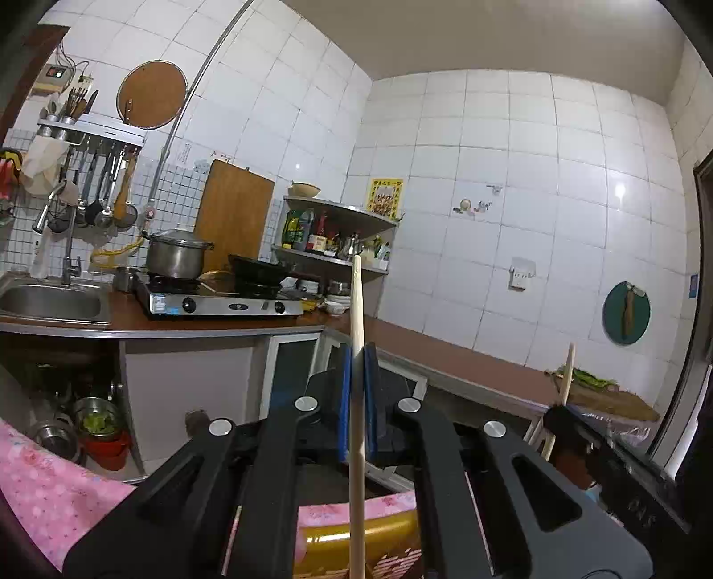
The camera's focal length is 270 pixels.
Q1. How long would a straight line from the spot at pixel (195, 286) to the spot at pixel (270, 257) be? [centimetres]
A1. 74.2 centimetres

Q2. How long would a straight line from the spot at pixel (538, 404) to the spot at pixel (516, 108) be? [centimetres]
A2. 172.3 centimetres

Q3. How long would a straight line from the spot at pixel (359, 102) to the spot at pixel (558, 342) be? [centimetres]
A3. 224.3 centimetres

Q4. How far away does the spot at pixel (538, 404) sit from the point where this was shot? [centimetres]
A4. 74.8 centimetres

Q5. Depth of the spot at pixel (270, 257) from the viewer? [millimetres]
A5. 1656 millimetres

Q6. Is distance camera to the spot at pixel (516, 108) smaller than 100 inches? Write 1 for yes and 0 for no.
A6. 1

